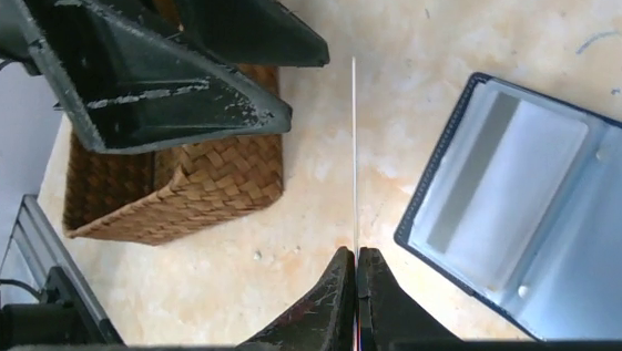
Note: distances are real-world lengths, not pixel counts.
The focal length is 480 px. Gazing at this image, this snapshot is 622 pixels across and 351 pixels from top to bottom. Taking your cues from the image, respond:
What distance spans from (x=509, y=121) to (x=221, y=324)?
270 millimetres

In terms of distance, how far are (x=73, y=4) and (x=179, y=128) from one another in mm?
59

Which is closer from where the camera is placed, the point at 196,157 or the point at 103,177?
the point at 196,157

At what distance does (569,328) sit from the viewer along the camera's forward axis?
0.185m

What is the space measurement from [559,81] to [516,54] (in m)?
0.029

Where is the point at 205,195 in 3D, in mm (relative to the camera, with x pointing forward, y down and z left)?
(330, 14, 68)

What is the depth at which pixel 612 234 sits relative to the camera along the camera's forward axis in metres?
0.179

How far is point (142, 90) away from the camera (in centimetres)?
20.5

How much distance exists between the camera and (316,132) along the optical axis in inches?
13.35

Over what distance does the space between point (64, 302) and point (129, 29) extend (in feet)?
1.583

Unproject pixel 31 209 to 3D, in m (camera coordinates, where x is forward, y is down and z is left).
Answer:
(0.764, 0.052, 0.410)

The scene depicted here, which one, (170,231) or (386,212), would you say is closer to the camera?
(386,212)

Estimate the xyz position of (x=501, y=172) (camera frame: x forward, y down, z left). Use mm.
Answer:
(221, -2, -92)

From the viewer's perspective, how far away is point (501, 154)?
0.731 feet

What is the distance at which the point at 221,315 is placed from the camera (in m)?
0.384

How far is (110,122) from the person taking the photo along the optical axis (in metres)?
0.212

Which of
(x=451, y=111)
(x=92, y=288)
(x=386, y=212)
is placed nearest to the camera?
(x=451, y=111)

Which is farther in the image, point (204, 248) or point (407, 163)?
point (204, 248)

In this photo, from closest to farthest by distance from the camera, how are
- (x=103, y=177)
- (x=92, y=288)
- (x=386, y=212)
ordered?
(x=386, y=212) < (x=103, y=177) < (x=92, y=288)

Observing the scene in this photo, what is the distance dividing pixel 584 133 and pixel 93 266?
539 mm

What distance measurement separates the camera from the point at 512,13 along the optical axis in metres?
0.243

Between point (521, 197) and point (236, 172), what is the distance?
0.188m

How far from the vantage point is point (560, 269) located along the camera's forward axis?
7.58 inches
